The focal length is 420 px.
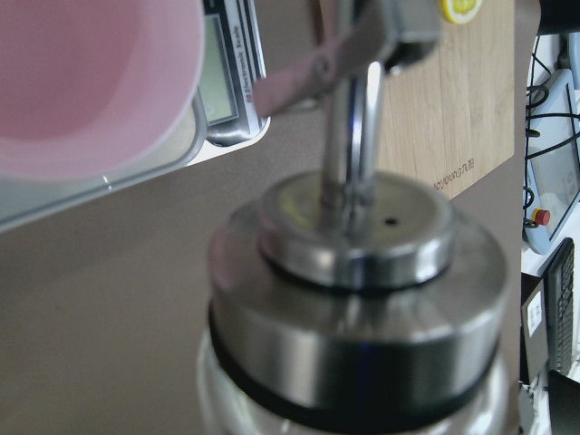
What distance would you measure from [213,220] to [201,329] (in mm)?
76

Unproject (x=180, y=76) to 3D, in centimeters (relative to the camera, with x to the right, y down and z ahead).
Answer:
(-3.2, -4.0, 12.0)

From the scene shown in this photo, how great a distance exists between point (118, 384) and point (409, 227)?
0.20 meters

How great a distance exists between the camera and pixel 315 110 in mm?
305

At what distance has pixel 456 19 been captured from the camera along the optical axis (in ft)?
1.13

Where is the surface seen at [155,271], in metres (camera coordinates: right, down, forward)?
(-0.082, 0.034, 0.255)

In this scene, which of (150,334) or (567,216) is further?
(567,216)

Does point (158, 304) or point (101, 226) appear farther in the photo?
point (158, 304)

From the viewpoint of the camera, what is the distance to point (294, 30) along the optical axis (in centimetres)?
28.0

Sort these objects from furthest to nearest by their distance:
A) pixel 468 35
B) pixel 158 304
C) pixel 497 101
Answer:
pixel 497 101 → pixel 468 35 → pixel 158 304

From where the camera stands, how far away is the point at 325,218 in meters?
0.15

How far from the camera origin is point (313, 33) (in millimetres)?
290

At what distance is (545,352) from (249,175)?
0.86 metres

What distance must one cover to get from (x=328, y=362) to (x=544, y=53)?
0.79 metres

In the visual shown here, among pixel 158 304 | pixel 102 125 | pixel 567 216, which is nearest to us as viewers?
pixel 102 125

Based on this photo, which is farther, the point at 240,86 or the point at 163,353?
the point at 163,353

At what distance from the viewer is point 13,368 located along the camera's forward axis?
0.711 ft

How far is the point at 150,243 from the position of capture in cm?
24.9

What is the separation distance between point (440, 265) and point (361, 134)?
64mm

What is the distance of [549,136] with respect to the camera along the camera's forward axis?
0.73 meters

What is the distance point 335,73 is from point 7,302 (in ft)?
0.65

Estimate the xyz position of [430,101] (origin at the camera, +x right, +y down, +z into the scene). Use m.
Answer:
(0.120, -0.099, 0.359)

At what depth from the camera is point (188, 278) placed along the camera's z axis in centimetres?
27.0
